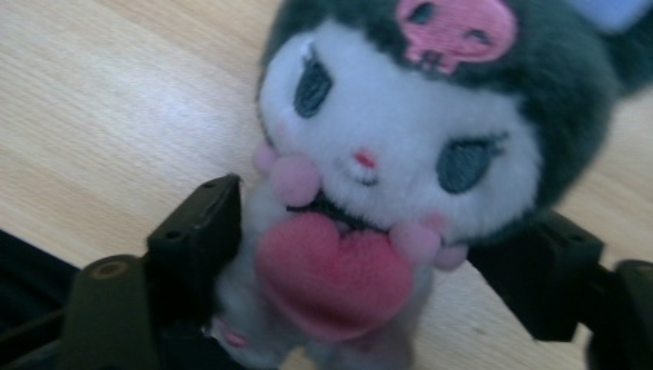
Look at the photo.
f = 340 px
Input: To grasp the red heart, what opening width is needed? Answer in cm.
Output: 1.8
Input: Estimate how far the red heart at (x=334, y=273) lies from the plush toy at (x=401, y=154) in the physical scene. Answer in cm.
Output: 2.2
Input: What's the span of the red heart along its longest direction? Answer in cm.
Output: 2.7
